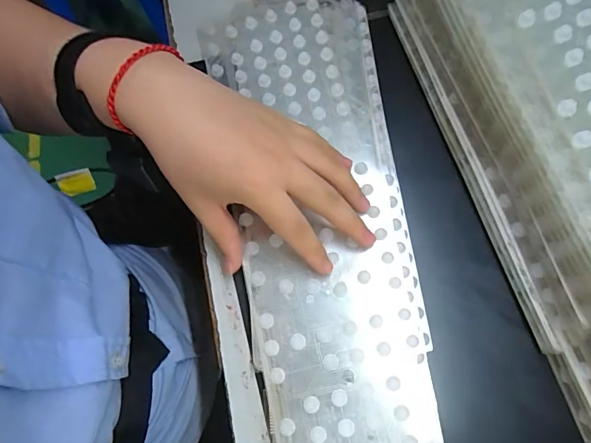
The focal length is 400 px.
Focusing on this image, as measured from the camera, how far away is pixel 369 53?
364mm

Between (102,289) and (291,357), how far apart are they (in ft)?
0.484

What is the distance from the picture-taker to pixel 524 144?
253mm

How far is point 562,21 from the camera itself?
0.871 feet

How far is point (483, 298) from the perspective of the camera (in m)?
0.289

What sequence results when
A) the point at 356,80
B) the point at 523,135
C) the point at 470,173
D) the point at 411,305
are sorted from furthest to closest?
the point at 356,80
the point at 470,173
the point at 411,305
the point at 523,135

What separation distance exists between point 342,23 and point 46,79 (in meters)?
0.248

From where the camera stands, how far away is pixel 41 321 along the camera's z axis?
9.74 inches

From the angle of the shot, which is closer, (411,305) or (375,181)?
(411,305)

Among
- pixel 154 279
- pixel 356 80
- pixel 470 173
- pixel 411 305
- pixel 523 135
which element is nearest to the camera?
pixel 523 135

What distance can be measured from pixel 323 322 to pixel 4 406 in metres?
0.182

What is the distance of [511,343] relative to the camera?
273 millimetres

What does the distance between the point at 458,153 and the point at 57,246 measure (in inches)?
11.93

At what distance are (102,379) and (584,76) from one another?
14.55 inches

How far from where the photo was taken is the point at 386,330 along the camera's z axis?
0.272 metres

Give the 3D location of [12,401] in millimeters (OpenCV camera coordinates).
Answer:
(-145, 93, 213)

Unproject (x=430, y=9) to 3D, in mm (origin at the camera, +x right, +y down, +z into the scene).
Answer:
(110, -171, 323)

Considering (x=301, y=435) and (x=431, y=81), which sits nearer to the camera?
(x=301, y=435)

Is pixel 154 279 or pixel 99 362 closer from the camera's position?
pixel 99 362

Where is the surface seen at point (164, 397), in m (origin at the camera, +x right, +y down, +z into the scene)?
(-0.116, 0.159, 0.361)

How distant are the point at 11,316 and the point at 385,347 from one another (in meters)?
0.224

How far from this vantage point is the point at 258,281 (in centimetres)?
29.4

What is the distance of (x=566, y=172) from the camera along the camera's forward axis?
8.91 inches
